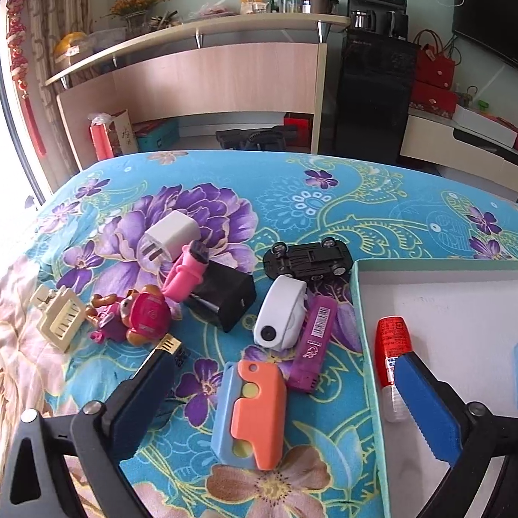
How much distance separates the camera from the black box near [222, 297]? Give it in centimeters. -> 18.2
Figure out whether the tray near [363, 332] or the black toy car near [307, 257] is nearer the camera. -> tray
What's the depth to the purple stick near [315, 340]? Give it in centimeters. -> 18.3
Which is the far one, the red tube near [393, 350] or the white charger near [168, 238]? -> white charger
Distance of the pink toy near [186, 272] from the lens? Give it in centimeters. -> 17.3
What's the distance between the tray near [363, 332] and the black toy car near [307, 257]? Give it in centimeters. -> 8.2
